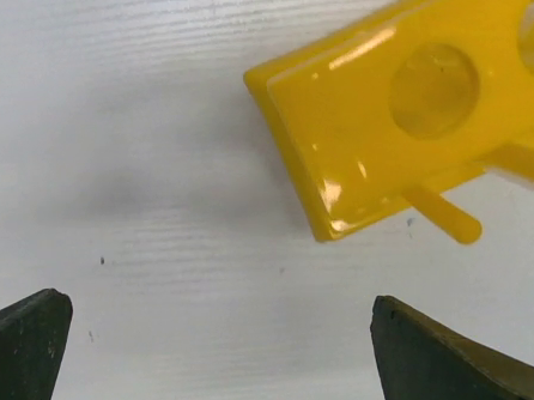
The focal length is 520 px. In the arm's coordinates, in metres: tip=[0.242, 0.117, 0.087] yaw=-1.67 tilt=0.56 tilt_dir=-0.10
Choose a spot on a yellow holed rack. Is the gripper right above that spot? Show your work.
Yellow holed rack: pixel (408, 104)
Spot straight below the gripper: (225, 223)
Error right in the image ≈ 0.047 m
Error up in the image ≈ 0.056 m
Image right, in the arm's axes = (cos(yaw), sin(yaw)) = (cos(-1.67), sin(-1.67)) = (-0.099, -0.995)
Image up, in the arm's axes = (-sin(yaw), cos(yaw)) = (0.995, -0.099)
Move = error right * image right + error up * image up = 0.047 * (-0.099, -0.995) + 0.056 * (0.995, -0.099) = (0.051, -0.052) m
Goal = tip + move = (0.242, 0.117) + (0.051, -0.052) = (0.293, 0.065) m
Length of the move = sqrt(0.051^2 + (-0.052)^2) = 0.073 m
Lined up (within 0.02 m)? 0.073 >= 0.02, so no
